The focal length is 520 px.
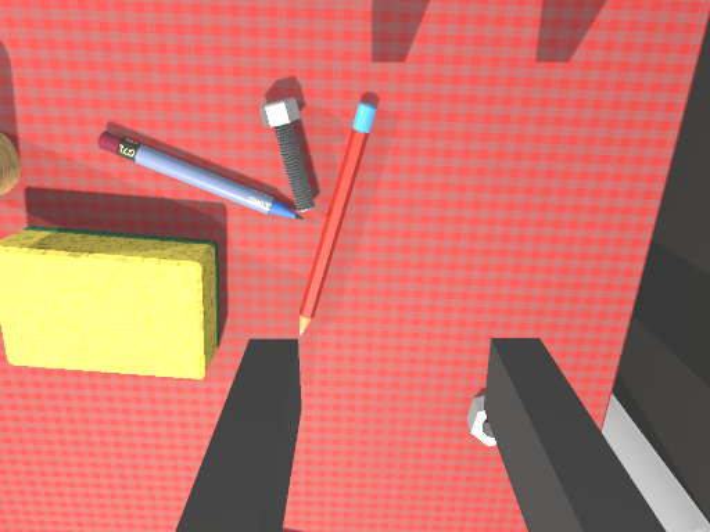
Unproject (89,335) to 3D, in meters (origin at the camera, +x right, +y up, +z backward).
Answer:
(-0.132, -0.035, -0.259)

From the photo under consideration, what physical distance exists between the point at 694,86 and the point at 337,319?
0.73 metres

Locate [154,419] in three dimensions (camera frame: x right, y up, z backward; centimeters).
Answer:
(-12.3, -9.4, -32.0)

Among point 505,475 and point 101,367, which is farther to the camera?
point 505,475

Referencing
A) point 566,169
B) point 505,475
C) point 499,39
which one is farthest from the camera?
point 505,475

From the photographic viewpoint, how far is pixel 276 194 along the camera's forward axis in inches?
10.50

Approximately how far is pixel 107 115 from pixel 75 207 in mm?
52

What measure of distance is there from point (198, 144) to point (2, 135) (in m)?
0.10

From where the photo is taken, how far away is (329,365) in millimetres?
304

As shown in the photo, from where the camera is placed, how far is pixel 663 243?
80.8 centimetres

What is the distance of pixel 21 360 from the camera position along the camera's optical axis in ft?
0.87

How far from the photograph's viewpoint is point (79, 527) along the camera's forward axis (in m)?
0.35

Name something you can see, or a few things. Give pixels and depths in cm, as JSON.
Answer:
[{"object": "pencil", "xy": [336, 211], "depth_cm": 26.1}, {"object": "bolt", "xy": [289, 148], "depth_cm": 24.6}, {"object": "sponge", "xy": [110, 301], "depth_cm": 25.2}, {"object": "pen", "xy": [193, 175], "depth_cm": 25.4}]

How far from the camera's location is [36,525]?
0.35 meters

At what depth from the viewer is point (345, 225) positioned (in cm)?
27.2

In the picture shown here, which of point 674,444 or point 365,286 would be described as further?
point 674,444

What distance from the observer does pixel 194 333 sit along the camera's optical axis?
0.26 m

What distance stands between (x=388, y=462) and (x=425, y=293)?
119 millimetres
